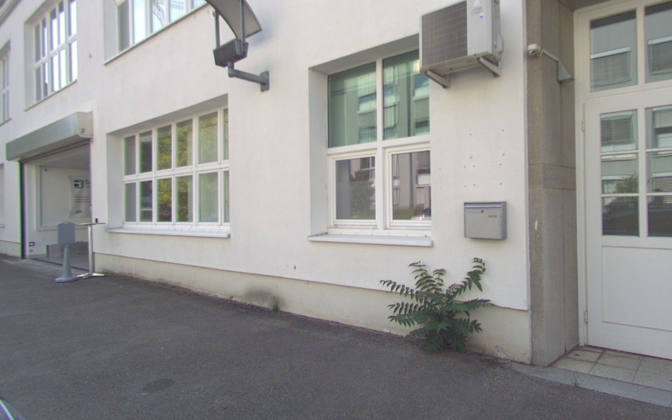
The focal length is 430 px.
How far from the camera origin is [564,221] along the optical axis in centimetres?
382

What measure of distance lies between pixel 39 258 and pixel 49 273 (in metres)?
4.39

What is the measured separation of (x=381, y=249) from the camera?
4665mm

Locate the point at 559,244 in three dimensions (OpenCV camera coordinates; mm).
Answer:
(1985, 296, 3759)

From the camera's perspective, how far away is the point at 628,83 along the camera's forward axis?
3843mm

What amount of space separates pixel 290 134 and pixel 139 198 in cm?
533

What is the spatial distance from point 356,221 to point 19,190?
14303 mm

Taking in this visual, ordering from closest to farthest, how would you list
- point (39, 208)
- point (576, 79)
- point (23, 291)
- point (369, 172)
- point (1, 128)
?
point (576, 79) → point (369, 172) → point (23, 291) → point (39, 208) → point (1, 128)

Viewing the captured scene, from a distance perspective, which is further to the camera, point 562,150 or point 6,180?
point 6,180

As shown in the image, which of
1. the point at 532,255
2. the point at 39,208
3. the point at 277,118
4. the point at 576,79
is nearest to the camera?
the point at 532,255

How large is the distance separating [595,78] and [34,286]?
32.3 feet

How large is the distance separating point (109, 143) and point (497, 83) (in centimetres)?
891

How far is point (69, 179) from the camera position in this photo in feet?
51.7

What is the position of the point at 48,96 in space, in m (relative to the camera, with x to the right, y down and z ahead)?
(-8.65, -3.34, 13.29)

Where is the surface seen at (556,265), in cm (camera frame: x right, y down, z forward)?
(192, 47, 368)

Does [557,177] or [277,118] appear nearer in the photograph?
[557,177]

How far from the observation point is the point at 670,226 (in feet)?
22.2

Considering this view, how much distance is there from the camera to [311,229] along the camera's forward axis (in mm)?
5425

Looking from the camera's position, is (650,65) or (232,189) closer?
(650,65)

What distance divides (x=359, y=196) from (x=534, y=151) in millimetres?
2274

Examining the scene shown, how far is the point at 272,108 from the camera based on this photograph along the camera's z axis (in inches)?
232

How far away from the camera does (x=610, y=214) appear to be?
12.9 ft

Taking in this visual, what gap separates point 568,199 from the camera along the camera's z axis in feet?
12.6
